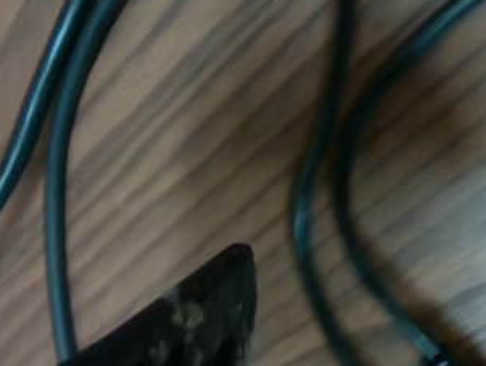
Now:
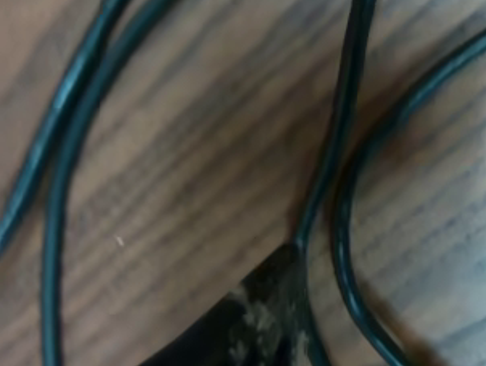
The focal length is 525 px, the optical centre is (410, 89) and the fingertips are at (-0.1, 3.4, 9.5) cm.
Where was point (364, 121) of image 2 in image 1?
[364, 72]
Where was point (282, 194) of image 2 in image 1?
[282, 150]
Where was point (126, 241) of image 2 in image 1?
[127, 197]
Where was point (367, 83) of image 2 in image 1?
[362, 35]
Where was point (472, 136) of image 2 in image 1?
[480, 86]
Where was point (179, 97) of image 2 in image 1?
[175, 47]
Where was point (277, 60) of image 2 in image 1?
[275, 6]
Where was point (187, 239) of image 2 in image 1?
[187, 196]
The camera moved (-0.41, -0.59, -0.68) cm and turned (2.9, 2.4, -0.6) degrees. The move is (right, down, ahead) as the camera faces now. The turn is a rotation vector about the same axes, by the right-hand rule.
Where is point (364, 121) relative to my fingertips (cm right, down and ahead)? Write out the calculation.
Match in image 1: (364, 72)
Lens distortion: small
With the camera's turn undone = (364, 72) rotated by (-2.9, -2.4, 0.6) degrees = (342, 98)
Parallax in y = 98 - 121 = -23 px
Pixels from centre = 98 - 89 = 9 px
Depth = (focal length * move down - pixels from centre * move ahead) / parallax = (525 * (-0.59) - 9 * (-0.68)) / (-23) = (-309.75 - (-6.12)) / (-23) = -303.63 / (-23) = 13.2 cm
Right of the camera = (x - centre x) * depth / focal length = (364 - 410) * 13.2 / 525 = -1.2 cm
Down from the camera = (y - centre y) * depth / focal length = (121 - 89) * 13.2 / 525 = 0.8 cm
Offset = (right, down, depth) - fingertips = (-1.2, 0.8, 13.2) - (-0.1, 3.4, 9.5) = (-1.1, -2.6, 3.7) cm
Between the fingers? no
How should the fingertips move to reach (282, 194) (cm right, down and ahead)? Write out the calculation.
Match in image 1: (282, 150)
Lens distortion: small
With the camera's turn undone = (282, 150) rotated by (-2.9, -2.4, 0.6) degrees = (257, 176)
Parallax in x = 257 - 282 = -25 px
Pixels from centre = 257 - 410 = -153 px
Depth = (focal length * move right - pixels from centre * move ahead) / parallax = (525 * (-0.41) - (-153) * (-0.68)) / (-25) = (-215.25 - 104.04) / (-25) = -319.29 / (-25) = 12.8 cm
Right of the camera = (x - centre x) * depth / focal length = (282 - 410) * 12.8 / 525 = -3.1 cm
Down from the camera = (y - centre y) * depth / focal length = (194 - 89) * 12.8 / 525 = 2.6 cm
Offset = (right, down, depth) - fingertips = (-3.1, 2.6, 12.8) - (-0.1, 3.4, 9.5) = (-3.0, -0.8, 3.3) cm
Between the fingers? no
